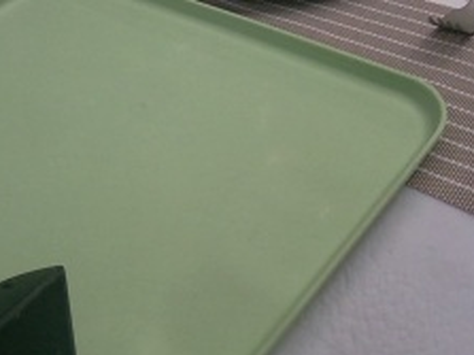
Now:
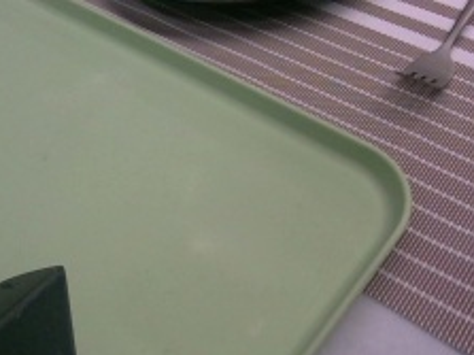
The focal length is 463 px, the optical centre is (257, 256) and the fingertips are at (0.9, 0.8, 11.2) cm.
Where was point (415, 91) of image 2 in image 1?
[447, 40]
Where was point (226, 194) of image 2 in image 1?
[292, 123]
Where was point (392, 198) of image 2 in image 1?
[430, 116]
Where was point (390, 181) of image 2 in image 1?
[428, 102]
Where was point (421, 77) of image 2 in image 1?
[453, 24]
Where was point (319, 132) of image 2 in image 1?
[365, 70]
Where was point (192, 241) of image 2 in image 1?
[267, 156]
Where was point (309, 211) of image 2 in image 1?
[361, 131]
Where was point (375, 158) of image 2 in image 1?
[414, 85]
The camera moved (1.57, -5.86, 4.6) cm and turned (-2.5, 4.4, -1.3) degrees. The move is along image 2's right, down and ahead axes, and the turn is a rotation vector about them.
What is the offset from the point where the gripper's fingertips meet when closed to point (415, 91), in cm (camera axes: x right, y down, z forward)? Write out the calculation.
Match in image 1: (447, 40)
Lens distortion: small
Corrected for the turn = (447, 40) rotated by (2.5, -4.4, 1.3) degrees = (415, 25)
Disparity in y = 25 − 91 = -66 px
Pixels from centre = 25 − 256 = -231 px
Depth = (focal length × move down − pixels from centre × move ahead) / disparity = (463 × (-5.86) − (-231) × 4.6) / (-66) = (-2713.18 − (-1062.6)) / (-66) = -1650.58 / (-66) = 25.0 cm
Right of the camera = (x − centre x) × depth / focal length = (415 − 257) × 25.0 / 463 = 8.5 cm
Down from the camera = (y − centre y) × depth / focal length = (91 − 256) × 25.0 / 463 = -8.9 cm
Offset = (right, down, depth) − fingertips = (8.5, -8.9, 25.0) − (0.9, 0.8, 11.2) = (7.6, -9.7, 13.8) cm
Between the fingers? no
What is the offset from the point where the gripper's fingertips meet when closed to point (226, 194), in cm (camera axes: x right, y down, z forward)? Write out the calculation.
Match in image 1: (292, 123)
Lens distortion: small
Corrected for the turn = (292, 123) rotated by (2.5, -4.4, 1.3) degrees = (260, 102)
Disparity in y = 102 − 194 = -92 px
Pixels from centre = 102 − 256 = -154 px
Depth = (focal length × move down − pixels from centre × move ahead) / disparity = (463 × (-5.86) − (-154) × 4.6) / (-92) = (-2713.18 − (-708.4)) / (-92) = -2004.78 / (-92) = 21.8 cm
Right of the camera = (x − centre x) × depth / focal length = (226 − 257) × 21.8 / 463 = -1.5 cm
Down from the camera = (y − centre y) × depth / focal length = (194 − 256) × 21.8 / 463 = -2.9 cm
Offset = (right, down, depth) − fingertips = (-1.5, -2.9, 21.8) − (0.9, 0.8, 11.2) = (-2.4, -3.7, 10.6) cm
Between the fingers? no
